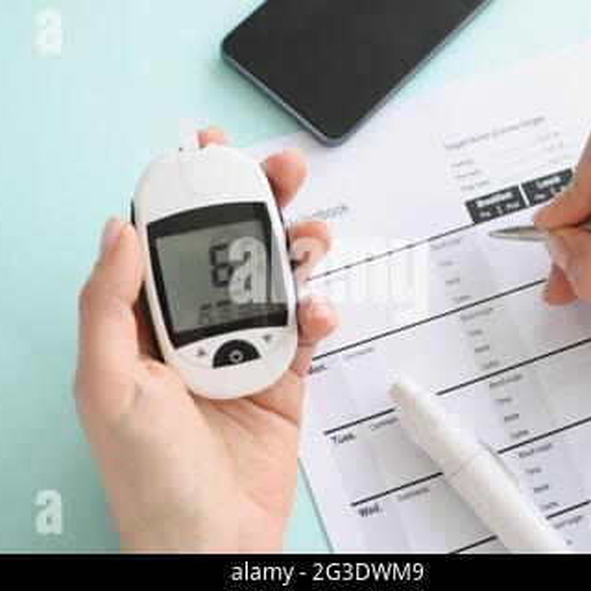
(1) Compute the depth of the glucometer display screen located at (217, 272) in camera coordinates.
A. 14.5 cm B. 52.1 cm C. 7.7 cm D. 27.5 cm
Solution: B. 52.1 cm
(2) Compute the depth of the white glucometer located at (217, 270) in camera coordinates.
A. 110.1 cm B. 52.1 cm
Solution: B. 52.1 cm
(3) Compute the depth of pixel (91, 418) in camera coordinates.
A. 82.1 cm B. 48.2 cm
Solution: B. 48.2 cm
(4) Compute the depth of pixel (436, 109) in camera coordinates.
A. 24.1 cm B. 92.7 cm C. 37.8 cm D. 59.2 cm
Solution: D. 59.2 cm
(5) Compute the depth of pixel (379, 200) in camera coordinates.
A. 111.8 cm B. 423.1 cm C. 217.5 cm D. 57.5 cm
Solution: D. 57.5 cm
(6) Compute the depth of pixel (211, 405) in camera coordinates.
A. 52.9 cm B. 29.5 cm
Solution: A. 52.9 cm
